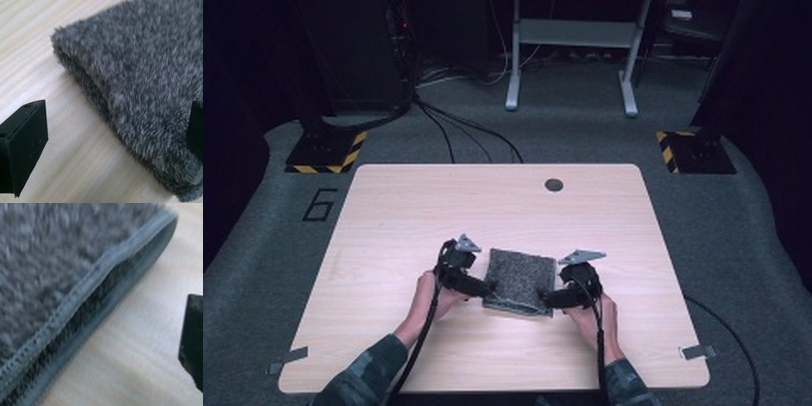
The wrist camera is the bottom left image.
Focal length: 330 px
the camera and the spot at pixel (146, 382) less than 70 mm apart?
no

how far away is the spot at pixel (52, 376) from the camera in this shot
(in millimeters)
122 mm

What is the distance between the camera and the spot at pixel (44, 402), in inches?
4.7 in

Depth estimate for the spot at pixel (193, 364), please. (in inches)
3.9 in

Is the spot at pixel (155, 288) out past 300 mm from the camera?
no

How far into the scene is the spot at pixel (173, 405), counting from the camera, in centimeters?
12.7 cm

